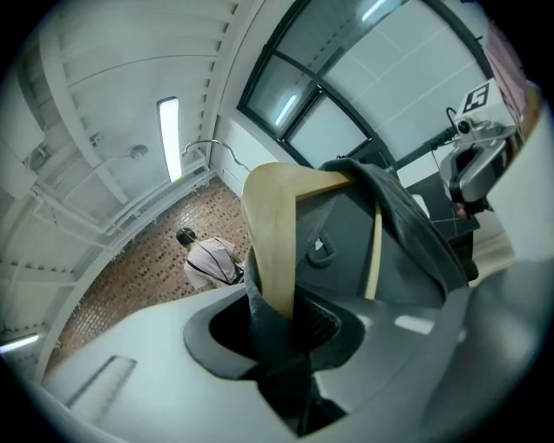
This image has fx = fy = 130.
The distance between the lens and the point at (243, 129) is 149 cm.
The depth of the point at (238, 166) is 204 cm.
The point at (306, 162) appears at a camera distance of 174 cm.
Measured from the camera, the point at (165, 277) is 157 cm away.
